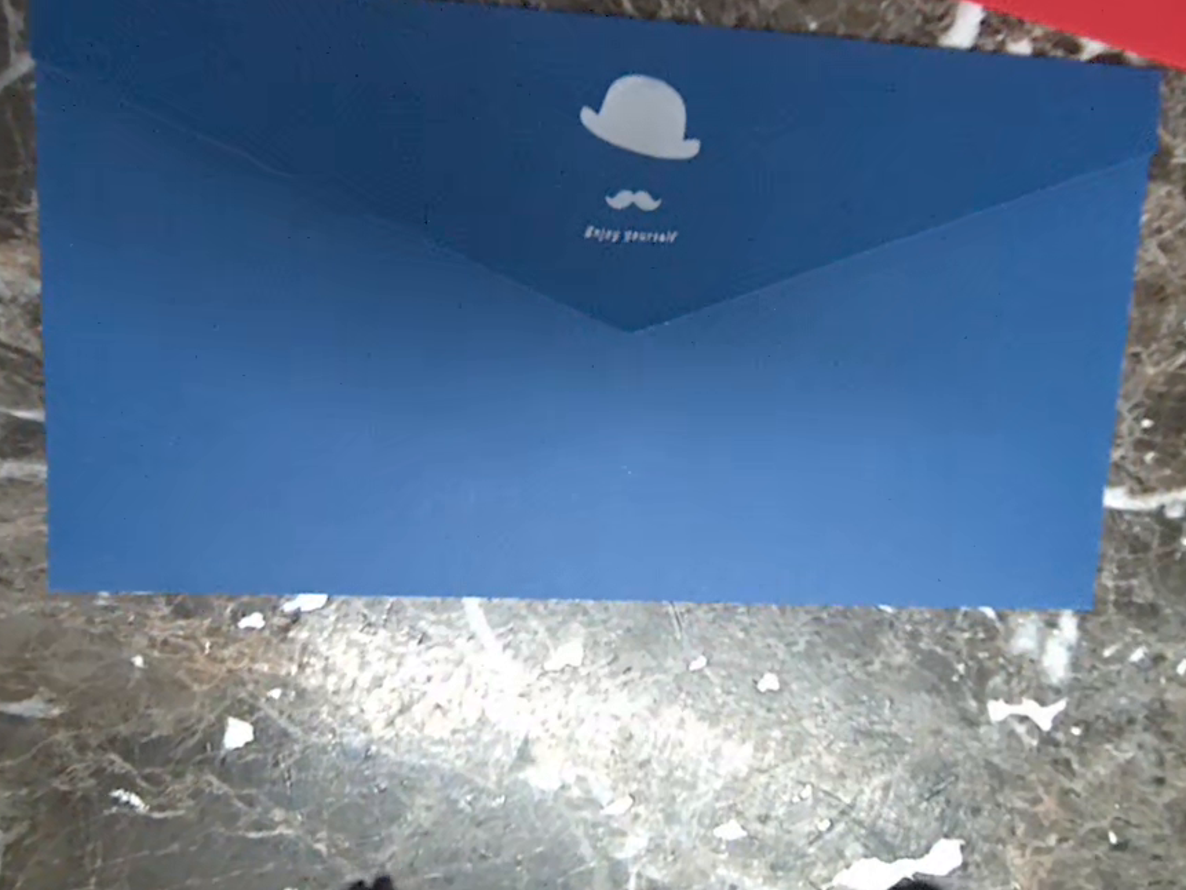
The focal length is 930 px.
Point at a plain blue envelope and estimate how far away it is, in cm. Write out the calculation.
Pixel: (519, 301)
Endpoints: (44, 279), (1128, 306)
Size in pixels = sqrt((1128 - 44)^2 + (306 - 279)^2) = 1084 px
Physical size ≈ 21.9 cm
Depth = focal length * physical size / size in pixels = 930 * 21.9 / 1084 = 18.8 cm
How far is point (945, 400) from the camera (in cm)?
19.8
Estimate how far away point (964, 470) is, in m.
0.201
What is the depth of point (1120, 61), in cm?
19.3
